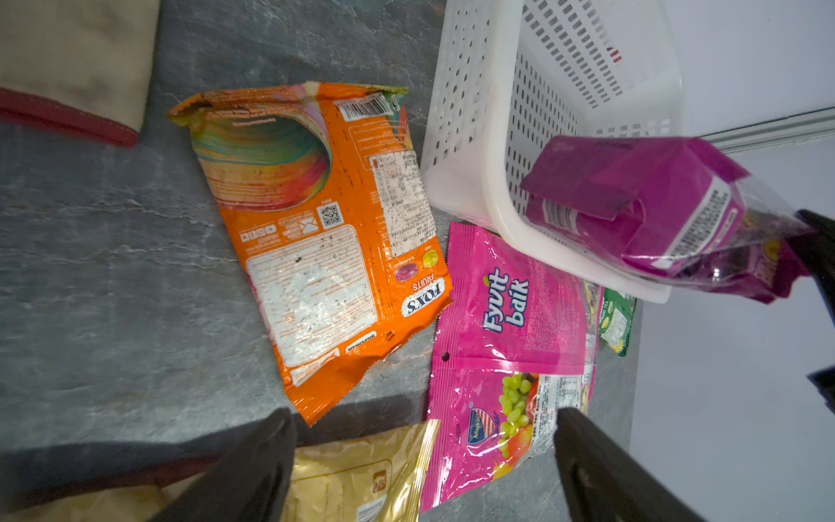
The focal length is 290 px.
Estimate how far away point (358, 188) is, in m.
0.168
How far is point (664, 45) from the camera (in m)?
0.320
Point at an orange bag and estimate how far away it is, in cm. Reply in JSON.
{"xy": [305, 155], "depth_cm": 15.1}
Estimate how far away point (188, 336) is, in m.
0.146
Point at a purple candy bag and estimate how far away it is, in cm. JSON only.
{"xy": [653, 202], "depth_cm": 16.6}
